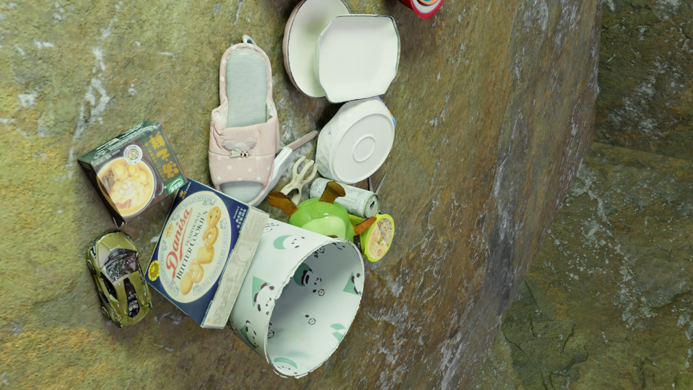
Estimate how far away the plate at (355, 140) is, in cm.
107.3
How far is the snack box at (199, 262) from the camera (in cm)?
75.5
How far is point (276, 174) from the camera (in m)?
0.915
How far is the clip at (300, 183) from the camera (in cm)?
100.3
